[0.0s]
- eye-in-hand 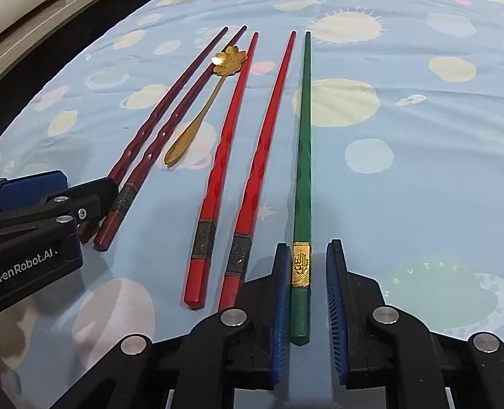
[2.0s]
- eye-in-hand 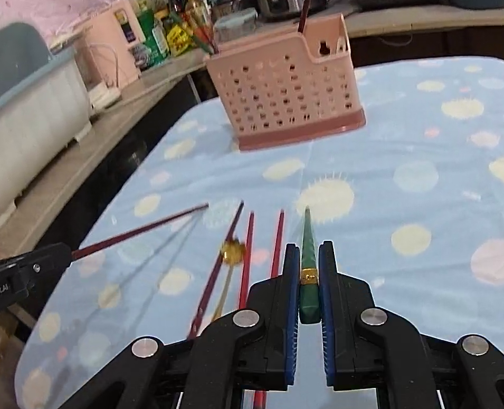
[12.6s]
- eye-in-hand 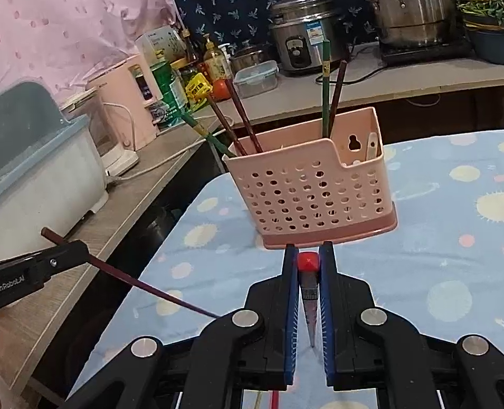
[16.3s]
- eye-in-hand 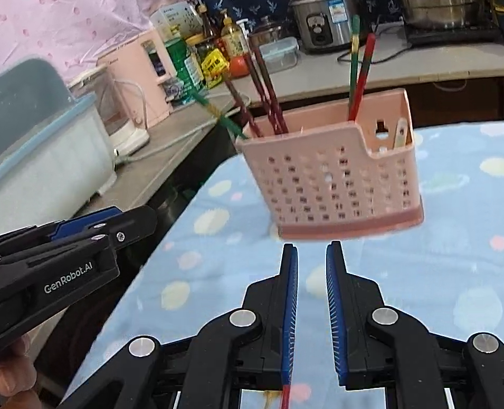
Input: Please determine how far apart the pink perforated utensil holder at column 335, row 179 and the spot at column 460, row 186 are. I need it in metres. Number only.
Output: 0.177
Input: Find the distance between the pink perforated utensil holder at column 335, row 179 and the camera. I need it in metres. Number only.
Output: 0.333
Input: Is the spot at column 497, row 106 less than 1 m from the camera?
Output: yep
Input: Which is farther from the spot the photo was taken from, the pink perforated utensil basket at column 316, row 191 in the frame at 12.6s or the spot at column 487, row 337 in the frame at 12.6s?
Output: pink perforated utensil basket at column 316, row 191 in the frame at 12.6s
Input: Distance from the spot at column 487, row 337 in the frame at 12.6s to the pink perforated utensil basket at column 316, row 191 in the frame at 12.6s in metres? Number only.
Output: 0.247
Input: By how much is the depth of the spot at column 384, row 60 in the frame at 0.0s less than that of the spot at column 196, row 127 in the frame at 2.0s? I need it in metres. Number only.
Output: 0.404
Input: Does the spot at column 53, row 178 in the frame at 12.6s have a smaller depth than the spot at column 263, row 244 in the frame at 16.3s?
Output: nope
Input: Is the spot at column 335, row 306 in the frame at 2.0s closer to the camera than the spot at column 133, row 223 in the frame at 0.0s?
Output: yep
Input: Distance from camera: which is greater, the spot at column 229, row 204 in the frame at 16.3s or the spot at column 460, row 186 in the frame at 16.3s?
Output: spot at column 229, row 204 in the frame at 16.3s
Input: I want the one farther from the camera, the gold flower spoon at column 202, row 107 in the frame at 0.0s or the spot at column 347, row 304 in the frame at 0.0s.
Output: gold flower spoon at column 202, row 107 in the frame at 0.0s
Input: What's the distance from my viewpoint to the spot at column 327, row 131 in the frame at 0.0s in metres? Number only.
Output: 0.172
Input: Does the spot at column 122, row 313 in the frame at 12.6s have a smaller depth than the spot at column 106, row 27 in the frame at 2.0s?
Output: yep
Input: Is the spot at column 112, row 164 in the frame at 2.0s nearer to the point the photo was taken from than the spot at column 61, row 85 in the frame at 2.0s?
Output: nope
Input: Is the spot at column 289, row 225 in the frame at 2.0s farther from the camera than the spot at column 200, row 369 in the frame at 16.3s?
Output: yep
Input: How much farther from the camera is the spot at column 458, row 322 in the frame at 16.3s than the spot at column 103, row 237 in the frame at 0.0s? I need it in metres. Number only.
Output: 0.076
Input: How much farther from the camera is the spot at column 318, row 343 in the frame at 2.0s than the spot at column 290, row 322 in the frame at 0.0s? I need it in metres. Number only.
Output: 0.112
